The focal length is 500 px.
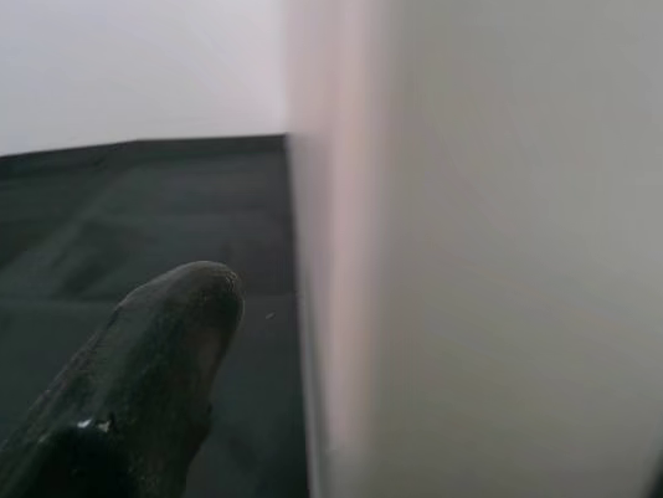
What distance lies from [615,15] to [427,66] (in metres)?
0.023

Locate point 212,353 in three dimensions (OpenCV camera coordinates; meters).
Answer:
(-0.018, 0.016, 0.080)

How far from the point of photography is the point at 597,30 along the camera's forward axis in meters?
0.059

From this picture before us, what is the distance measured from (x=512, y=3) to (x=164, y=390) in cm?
6.6

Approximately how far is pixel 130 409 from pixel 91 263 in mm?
262

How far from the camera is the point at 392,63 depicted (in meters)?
0.067

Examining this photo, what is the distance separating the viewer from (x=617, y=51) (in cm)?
6.0

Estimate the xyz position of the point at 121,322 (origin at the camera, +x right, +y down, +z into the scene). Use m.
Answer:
(-0.027, 0.009, 0.066)

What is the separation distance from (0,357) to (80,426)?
20.2 cm

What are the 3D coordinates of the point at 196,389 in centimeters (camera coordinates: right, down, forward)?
(-2.0, 2.1, 7.7)

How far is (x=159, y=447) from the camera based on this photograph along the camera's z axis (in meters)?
0.065

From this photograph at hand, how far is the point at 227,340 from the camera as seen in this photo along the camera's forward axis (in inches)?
3.54

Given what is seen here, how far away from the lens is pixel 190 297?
0.074 meters

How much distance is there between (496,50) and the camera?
6.2cm

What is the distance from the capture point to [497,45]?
62 millimetres

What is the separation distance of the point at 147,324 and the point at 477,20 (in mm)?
57

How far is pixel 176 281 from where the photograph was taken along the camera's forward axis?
0.078 metres
